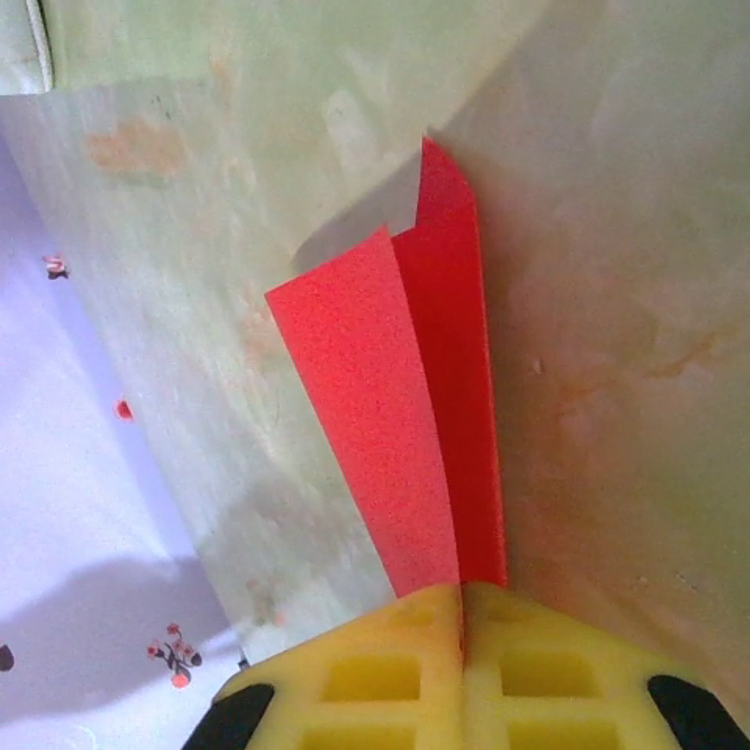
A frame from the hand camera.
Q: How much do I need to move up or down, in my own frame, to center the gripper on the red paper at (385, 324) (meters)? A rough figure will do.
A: up: 0.03
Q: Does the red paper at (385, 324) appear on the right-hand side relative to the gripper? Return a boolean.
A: False
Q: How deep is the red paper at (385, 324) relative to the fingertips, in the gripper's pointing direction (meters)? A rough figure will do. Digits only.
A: 0.04
